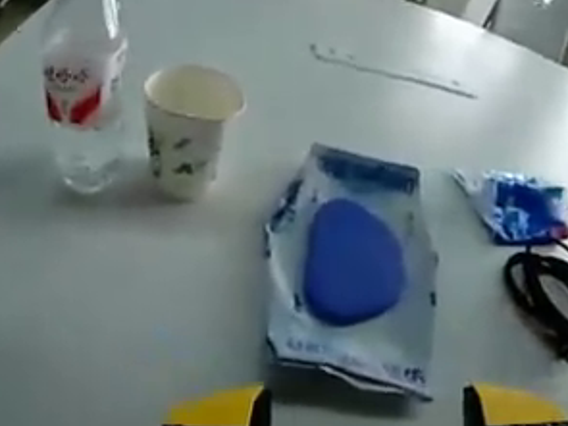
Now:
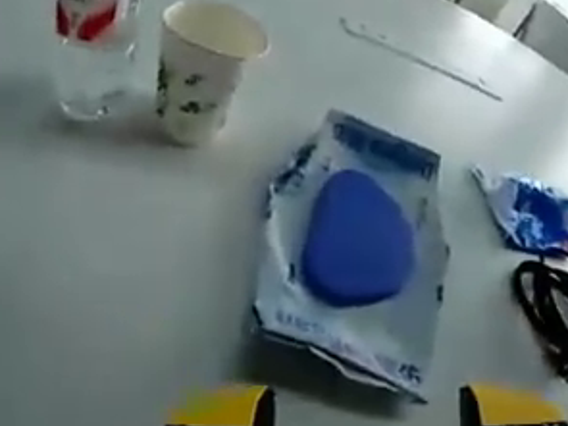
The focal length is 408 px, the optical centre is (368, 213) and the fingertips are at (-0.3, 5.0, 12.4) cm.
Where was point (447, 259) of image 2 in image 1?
[437, 266]
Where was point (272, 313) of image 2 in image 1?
[283, 341]
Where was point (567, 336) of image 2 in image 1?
[562, 320]
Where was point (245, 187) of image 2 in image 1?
[244, 231]
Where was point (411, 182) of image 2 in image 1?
[395, 199]
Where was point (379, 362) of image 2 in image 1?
[385, 370]
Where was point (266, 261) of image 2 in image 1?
[273, 296]
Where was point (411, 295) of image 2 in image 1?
[407, 305]
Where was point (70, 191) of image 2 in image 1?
[83, 261]
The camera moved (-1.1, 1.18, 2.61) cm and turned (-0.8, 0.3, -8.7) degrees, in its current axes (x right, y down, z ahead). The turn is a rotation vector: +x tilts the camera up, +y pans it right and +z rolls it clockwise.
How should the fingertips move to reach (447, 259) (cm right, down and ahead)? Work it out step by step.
Match in image 1: (437, 266)
Lens distortion: small
Without the rotation = (437, 266) rotated by (0.8, -0.3, 8.7) degrees = (426, 270)
Parallax in x = 426 − 447 = -21 px
Pixels from centre = 426 − 368 = 58 px
Depth = (focal length × move right − pixels from centre × move ahead) / parallax = (408 × (-1.1) − 58 × 2.61) / (-21) = (-448.8 − 151.38) / (-21) = -600.18 / (-21) = 28.6 cm
Right of the camera = (x − centre x) × depth / focal length = (447 − 368) × 28.6 / 408 = 5.5 cm
Down from the camera = (y − centre y) × depth / focal length = (259 − 213) × 28.6 / 408 = 3.2 cm
Offset = (right, down, depth) − fingertips = (5.5, 3.2, 28.6) − (-0.3, 5.0, 12.4) = (5.8, -1.8, 16.2) cm
If I closed now, would that point be between the fingertips? no
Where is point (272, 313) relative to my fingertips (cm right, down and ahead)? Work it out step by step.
Match in image 1: (283, 341)
Lens distortion: small
Without the rotation = (283, 341) rotated by (0.8, -0.3, 8.7) degrees = (263, 321)
Parallax in x = 263 − 272 = -9 px, too small to triangulate
Depth ≈ 18.7 cm
Right of the camera ≈ -4.6 cm
Down from the camera ≈ 4.7 cm
Offset = (right, down, depth) − fingertips = (-4.6, 4.7, 18.7) − (-0.3, 5.0, 12.4) = (-4.3, -0.3, 6.3) cm
If I closed now, would that point be between the fingertips? no
